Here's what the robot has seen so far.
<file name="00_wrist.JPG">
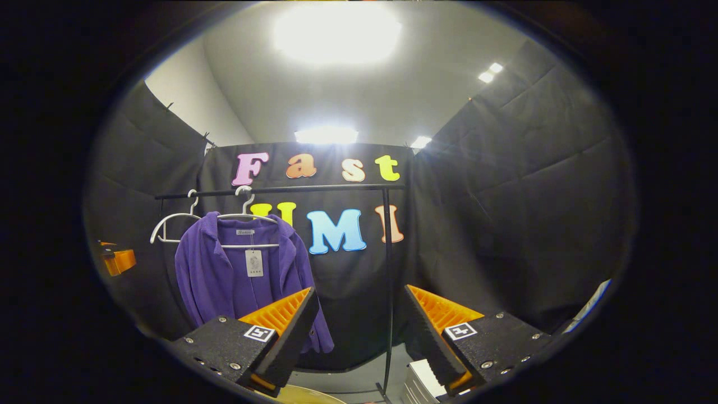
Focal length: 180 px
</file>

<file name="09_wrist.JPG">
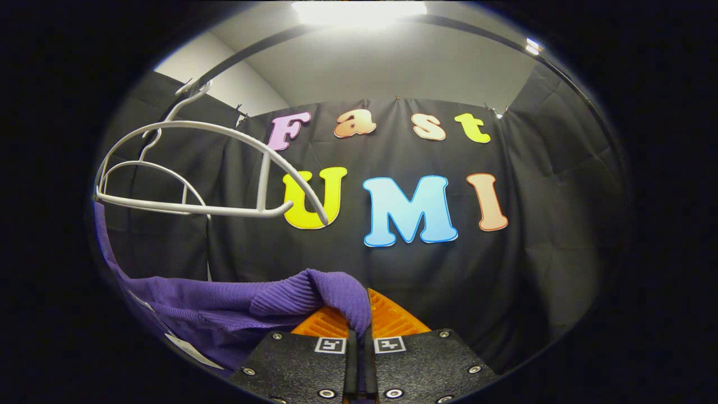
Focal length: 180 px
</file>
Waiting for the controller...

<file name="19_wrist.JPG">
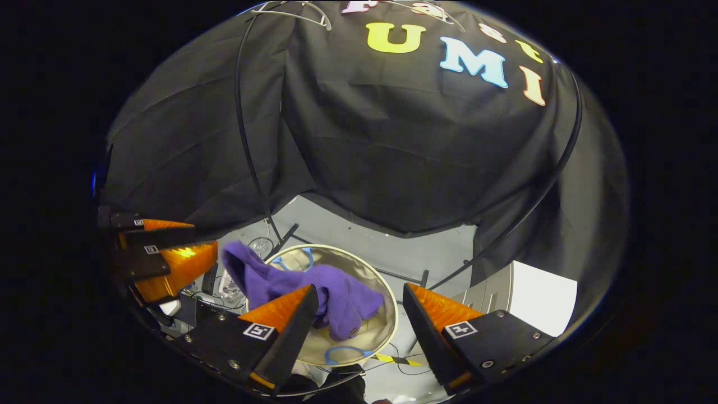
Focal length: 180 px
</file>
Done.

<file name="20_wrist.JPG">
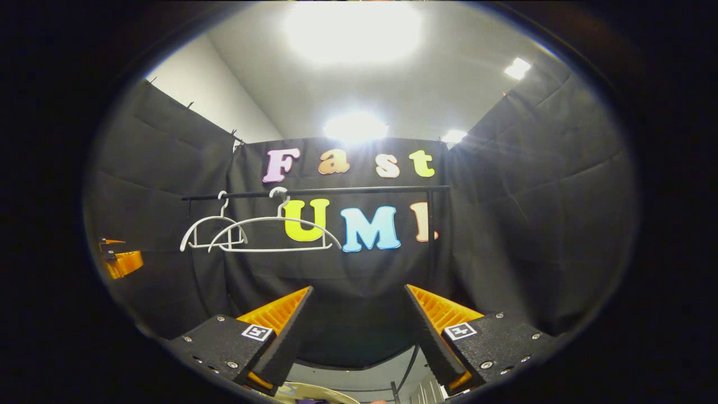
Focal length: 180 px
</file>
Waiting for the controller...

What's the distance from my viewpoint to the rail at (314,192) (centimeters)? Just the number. 46.2
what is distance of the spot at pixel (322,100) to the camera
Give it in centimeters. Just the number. 215.2
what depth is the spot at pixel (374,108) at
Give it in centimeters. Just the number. 239.4
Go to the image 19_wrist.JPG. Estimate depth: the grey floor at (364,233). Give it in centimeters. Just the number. 119.7
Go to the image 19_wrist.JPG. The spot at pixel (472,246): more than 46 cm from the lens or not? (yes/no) yes
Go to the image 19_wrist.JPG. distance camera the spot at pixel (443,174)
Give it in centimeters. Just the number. 88.0
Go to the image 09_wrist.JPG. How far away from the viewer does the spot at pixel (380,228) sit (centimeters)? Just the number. 65.0
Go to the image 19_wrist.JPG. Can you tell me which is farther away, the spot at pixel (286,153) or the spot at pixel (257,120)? spot at pixel (286,153)
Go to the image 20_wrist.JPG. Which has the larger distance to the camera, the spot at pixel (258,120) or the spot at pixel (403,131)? spot at pixel (403,131)
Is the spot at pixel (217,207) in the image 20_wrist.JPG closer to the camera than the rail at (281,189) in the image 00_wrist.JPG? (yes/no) no
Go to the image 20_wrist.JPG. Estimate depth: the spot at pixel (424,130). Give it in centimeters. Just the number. 302.1
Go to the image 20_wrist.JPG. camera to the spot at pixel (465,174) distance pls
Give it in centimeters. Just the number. 105.4
